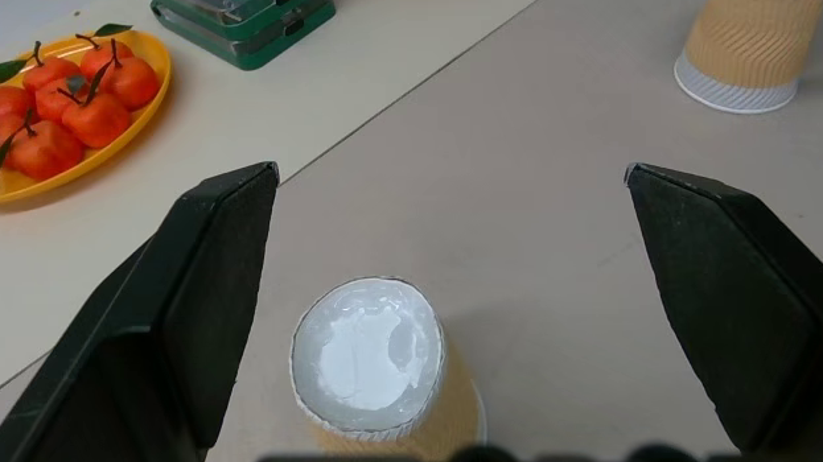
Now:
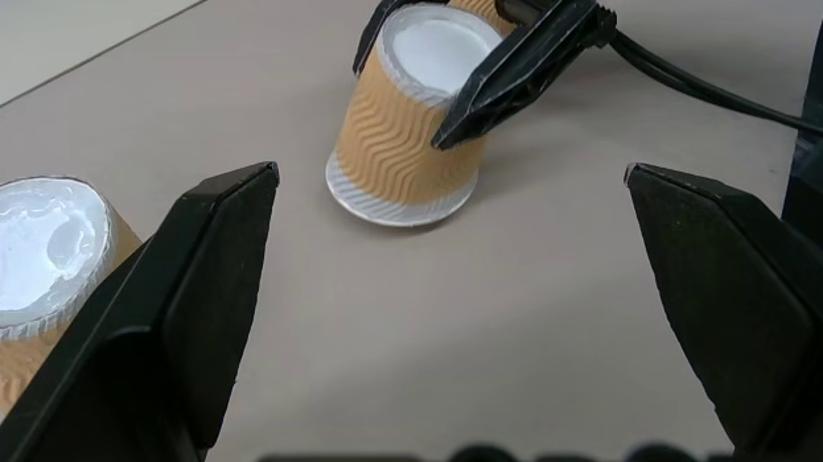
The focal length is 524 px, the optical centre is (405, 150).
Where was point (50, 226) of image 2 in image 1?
[387, 326]
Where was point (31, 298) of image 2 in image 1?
[385, 401]
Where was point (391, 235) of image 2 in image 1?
hidden
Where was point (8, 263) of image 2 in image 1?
[358, 361]
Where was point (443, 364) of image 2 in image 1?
out of view
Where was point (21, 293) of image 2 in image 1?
[374, 394]
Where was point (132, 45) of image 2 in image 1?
[390, 114]
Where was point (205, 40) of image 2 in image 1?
[454, 105]
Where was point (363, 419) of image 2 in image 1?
out of view
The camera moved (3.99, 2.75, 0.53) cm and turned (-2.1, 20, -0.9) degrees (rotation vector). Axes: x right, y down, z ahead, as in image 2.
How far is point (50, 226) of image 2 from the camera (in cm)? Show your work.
In image 1: (387, 326)
Lens distortion: small
Corrected for the turn = (387, 326) rotated by (2.1, -20, 0.9) degrees = (192, 316)
Disparity in x = 192 - 50 = 142 px
Pixels from centre = 192 - 405 = -213 px
Depth = (focal length × move right - pixels from centre × move ahead) / disparity = (524 × 3.99 - (-213) × 0.53) / 142 = (2090.76 - (-112.89)) / 142 = 2203.65 / 142 = 15.5 cm
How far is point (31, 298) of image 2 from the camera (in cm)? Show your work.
In image 1: (385, 401)
Lens distortion: small
Corrected for the turn = (385, 401) rotated by (2.1, -20, 0.9) degrees = (189, 395)
Disparity in x = 189 - 31 = 158 px
Pixels from centre = 189 - 405 = -216 px
Depth = (focal length × move right - pixels from centre × move ahead) / disparity = (524 × 3.99 - (-216) × 0.53) / 158 = (2090.76 - (-114.48)) / 158 = 2205.24 / 158 = 14.0 cm
